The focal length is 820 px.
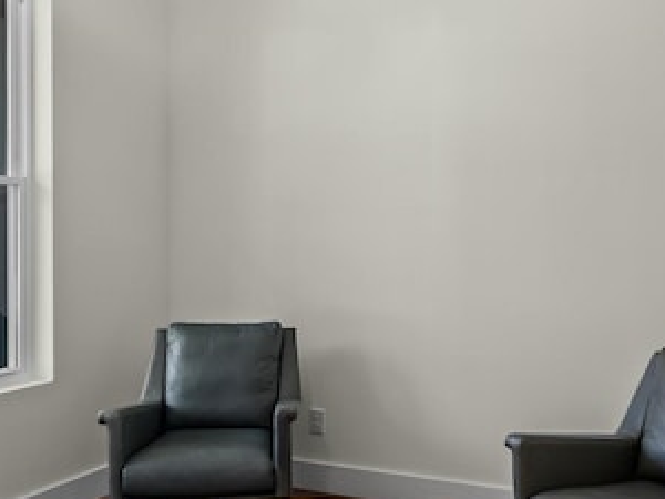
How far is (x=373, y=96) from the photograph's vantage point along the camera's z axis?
12.7 feet

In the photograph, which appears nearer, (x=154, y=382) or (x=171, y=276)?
(x=154, y=382)

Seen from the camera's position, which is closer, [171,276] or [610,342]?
[610,342]

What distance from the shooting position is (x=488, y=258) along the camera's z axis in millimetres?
3632

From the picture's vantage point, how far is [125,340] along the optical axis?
4212 mm

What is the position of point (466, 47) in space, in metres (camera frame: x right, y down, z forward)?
(0.60, -0.90, 3.63)

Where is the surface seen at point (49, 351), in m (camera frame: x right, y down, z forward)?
(-1.26, 0.45, 3.80)

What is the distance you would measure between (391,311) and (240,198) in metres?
0.99

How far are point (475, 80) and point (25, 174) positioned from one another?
2.06 m

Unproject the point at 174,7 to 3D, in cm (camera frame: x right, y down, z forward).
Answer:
(-84, -129, 438)

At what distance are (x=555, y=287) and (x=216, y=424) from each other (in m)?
1.57

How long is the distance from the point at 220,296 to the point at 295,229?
0.56m

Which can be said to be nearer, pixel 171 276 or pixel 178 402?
pixel 178 402

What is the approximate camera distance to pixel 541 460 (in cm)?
272

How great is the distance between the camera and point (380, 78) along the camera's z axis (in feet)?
12.6

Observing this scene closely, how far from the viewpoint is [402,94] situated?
3793mm

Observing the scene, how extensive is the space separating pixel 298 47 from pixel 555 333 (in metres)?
1.84

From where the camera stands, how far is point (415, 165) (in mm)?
3779

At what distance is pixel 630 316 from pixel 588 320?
17 centimetres

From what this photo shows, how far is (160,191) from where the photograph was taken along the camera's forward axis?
439 centimetres

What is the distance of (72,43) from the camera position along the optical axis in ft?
12.6
